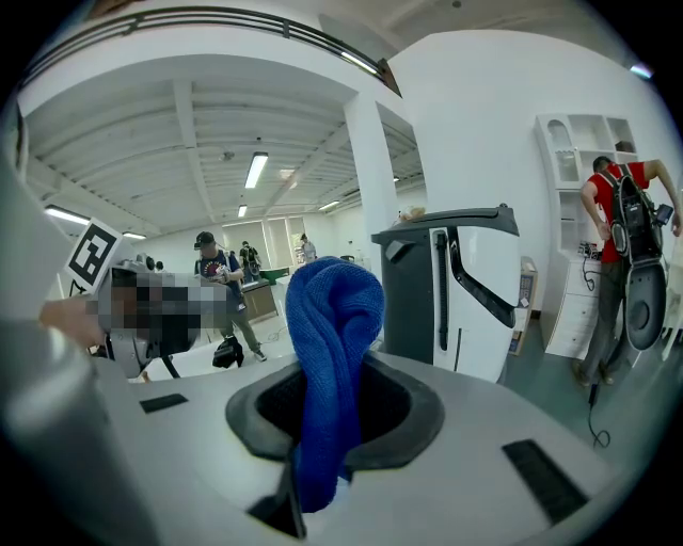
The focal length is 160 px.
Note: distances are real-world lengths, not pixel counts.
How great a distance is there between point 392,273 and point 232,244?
5.34 meters

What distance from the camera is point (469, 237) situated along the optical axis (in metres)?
0.50

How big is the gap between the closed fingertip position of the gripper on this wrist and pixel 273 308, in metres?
3.27

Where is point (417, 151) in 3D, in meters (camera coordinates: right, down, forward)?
(1.565, -2.351, 2.583)

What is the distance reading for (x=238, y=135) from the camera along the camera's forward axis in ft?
4.94

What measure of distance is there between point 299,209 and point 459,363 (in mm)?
5185

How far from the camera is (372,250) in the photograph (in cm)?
139.8

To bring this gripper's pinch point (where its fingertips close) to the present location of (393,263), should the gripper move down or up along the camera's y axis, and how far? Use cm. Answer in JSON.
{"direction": "up", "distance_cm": 8.4}

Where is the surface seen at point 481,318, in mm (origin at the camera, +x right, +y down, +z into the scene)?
(567, 191, 502)

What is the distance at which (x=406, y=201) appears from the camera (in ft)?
13.62

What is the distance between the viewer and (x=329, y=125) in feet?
5.75

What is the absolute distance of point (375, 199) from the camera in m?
1.26

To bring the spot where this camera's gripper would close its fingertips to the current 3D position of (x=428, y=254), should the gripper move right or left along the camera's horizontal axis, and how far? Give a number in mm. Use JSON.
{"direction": "right", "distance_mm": 383}

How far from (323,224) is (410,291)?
4.83 meters

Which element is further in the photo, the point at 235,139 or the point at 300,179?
the point at 300,179

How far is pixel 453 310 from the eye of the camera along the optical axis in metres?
0.58

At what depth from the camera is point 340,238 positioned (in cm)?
545.7

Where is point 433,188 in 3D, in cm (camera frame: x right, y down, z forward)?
(110.6, -95.8, 160.1)

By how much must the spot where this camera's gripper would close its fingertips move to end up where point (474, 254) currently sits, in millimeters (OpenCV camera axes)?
(513, -113, 391)

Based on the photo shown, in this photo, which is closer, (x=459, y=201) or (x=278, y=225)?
(x=459, y=201)

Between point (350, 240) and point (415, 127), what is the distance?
4147mm

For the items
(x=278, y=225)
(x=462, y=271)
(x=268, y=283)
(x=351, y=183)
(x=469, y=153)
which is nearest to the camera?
(x=462, y=271)

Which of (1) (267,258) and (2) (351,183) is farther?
(1) (267,258)

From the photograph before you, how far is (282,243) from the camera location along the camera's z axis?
16.260 ft

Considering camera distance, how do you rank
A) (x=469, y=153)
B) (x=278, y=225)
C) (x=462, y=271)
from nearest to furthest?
(x=462, y=271)
(x=469, y=153)
(x=278, y=225)

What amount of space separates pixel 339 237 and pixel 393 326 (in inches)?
189.58

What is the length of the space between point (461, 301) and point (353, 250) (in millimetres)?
5093
